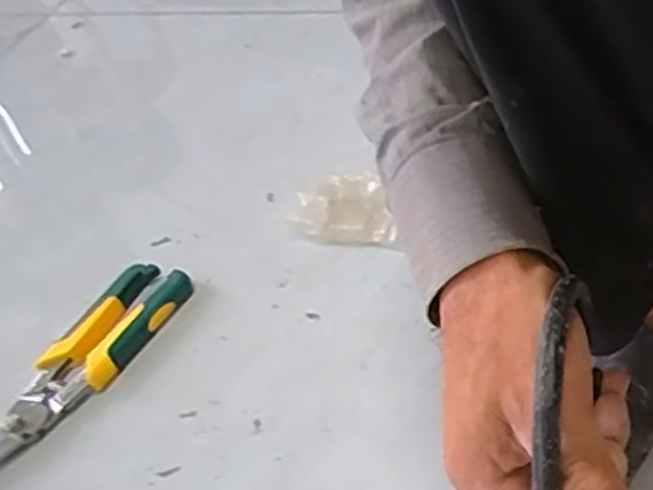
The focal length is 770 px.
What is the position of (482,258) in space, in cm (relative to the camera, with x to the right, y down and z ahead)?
(6.0, 0.5, 28.9)

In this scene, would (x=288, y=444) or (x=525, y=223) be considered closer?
(x=525, y=223)

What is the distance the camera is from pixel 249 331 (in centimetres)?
63.0

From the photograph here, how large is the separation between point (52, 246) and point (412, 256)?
520 millimetres

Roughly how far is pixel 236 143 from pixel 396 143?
0.507 meters

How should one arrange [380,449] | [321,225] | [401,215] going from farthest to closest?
[321,225] → [380,449] → [401,215]

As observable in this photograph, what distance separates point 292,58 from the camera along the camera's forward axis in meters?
0.934

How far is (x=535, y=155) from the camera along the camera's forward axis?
291 millimetres

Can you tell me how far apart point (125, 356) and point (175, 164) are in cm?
23.7

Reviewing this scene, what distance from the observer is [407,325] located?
1.964ft

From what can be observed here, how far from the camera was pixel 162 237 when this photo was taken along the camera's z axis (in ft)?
2.433

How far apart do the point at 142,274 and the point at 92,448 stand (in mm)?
158

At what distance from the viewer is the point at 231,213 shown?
0.740 m

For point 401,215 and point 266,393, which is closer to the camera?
point 401,215

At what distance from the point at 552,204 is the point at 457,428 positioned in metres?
0.100

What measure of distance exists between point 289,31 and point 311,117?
0.625 ft

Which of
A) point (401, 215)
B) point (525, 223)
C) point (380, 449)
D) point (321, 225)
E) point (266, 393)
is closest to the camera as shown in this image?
point (525, 223)

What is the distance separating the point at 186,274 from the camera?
0.678 meters

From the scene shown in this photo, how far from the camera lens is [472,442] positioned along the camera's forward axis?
27.7 cm

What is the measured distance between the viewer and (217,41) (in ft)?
3.299

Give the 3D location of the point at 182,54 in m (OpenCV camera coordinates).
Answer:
(-0.162, -0.229, 1.008)

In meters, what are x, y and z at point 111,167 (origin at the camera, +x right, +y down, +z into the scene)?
(-0.203, -0.077, 0.854)

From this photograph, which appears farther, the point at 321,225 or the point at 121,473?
the point at 321,225
